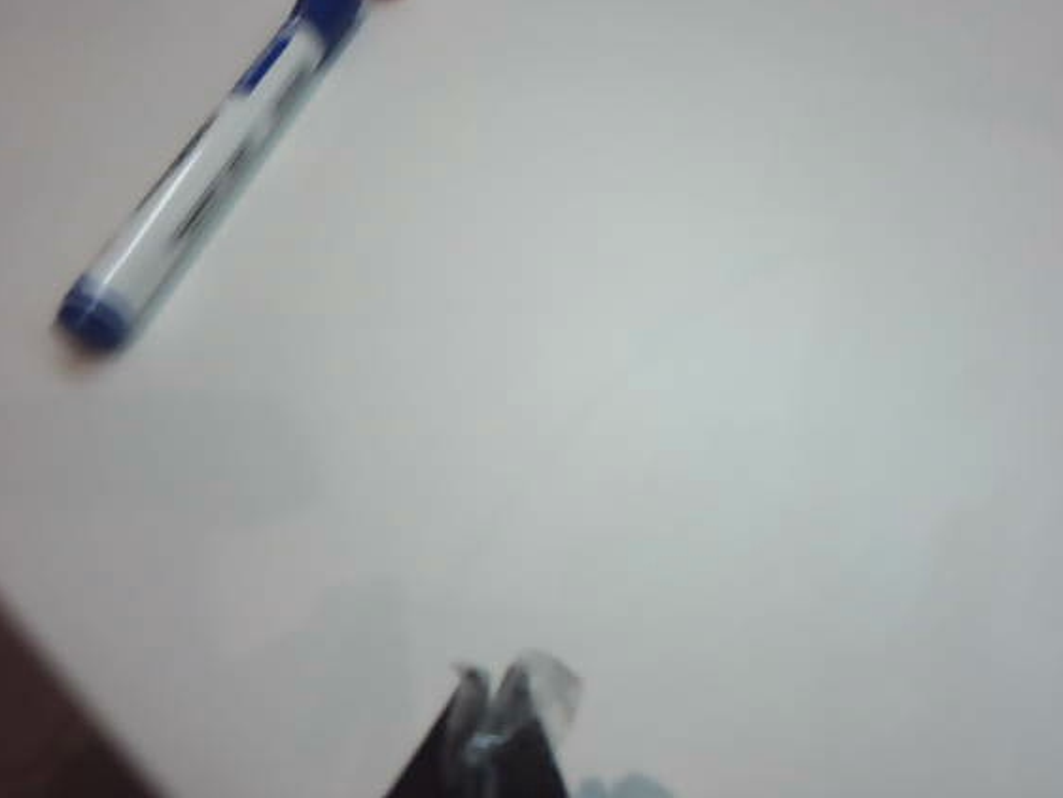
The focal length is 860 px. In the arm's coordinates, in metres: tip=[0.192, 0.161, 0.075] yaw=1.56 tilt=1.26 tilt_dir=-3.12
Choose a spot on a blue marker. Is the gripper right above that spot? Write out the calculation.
Blue marker: pixel (199, 174)
Going straight down, the gripper lands: below the picture
Gap right in the picture: about -0.101 m
Gap up in the picture: about 0.149 m
Picture right, in the arm's axes = (cos(yaw), sin(yaw)) = (cos(1.56), sin(1.56)) = (0.011, 1.000)
Picture up, in the arm's axes = (-sin(yaw), cos(yaw)) = (-1.000, 0.011)
Move = gap right * picture right + gap up * picture up = -0.101 * (0.011, 1.000) + 0.149 * (-1.000, 0.011) = (-0.150, -0.099) m
New position = tip + move = (0.192, 0.161) + (-0.150, -0.099) = (0.042, 0.062) m
Length of the move = sqrt((-0.150)^2 + (-0.099)^2) = 0.180 m
Lined up (within 0.02 m)? 0.180 >= 0.02, so no
